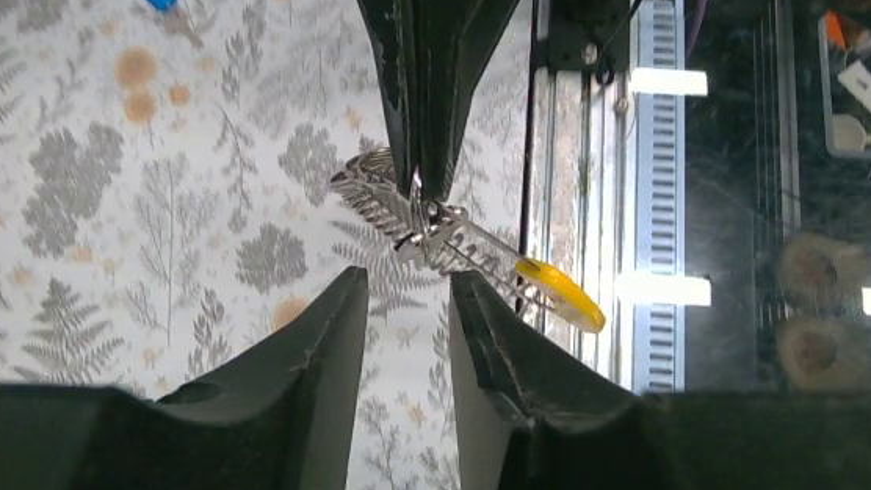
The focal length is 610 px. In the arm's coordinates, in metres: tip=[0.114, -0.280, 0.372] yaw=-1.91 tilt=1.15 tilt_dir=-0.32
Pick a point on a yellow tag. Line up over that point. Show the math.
Yellow tag: pixel (569, 301)
Going straight down, the gripper lands at: (433, 344)
Error right in the picture ≈ 0.046 m
Error up in the picture ≈ -0.002 m
Picture right, in the arm's axes = (cos(yaw), sin(yaw)) = (cos(-1.91), sin(-1.91)) = (-0.333, -0.943)
Picture up, in the arm's axes = (-sin(yaw), cos(yaw)) = (0.943, -0.333)
Move = error right × picture right + error up × picture up = 0.046 × (-0.333, -0.943) + (-0.002) × (0.943, -0.333) = (-0.017, -0.043) m
Goal = tip + move = (0.114, -0.280) + (-0.017, -0.043) = (0.097, -0.323) m
Distance to move = √((-0.017)² + (-0.043)²) = 0.046 m
Already lined up (within 0.02 m)? 0.046 ≥ 0.02, so no
